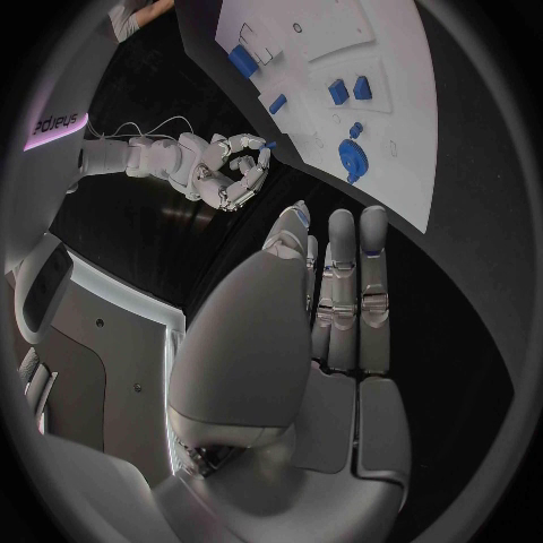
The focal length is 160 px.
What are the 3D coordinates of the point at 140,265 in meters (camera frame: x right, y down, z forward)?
(-1.154, -0.056, 1.030)

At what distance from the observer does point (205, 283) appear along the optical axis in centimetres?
124.4

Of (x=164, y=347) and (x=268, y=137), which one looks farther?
(x=164, y=347)

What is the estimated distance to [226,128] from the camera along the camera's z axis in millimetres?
726

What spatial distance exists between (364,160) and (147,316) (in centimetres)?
170.7

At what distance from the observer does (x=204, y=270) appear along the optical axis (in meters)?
1.277

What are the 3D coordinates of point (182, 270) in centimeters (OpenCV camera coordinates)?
(-81.5, -1.7, 123.0)

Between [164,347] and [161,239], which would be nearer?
[161,239]

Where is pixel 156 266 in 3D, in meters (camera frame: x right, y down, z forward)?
(-1.018, -0.048, 1.101)

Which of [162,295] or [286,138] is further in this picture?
[162,295]

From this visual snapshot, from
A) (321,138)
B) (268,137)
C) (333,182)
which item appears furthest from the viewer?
(268,137)

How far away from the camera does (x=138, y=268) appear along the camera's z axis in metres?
1.037

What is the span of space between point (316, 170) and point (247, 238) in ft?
2.248

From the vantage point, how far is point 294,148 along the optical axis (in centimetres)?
41.5

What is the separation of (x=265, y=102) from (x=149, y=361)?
5.340ft

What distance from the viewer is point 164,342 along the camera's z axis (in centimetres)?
118.2

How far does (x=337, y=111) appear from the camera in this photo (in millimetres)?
167

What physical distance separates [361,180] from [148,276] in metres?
1.594

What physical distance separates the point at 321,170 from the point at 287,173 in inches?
23.57

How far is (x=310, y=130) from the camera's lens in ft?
0.822

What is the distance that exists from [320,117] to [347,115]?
6.6 cm

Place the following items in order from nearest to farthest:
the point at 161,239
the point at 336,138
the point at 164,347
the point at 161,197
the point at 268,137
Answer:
the point at 336,138 < the point at 268,137 < the point at 161,197 < the point at 161,239 < the point at 164,347

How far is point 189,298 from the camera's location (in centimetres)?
141.5
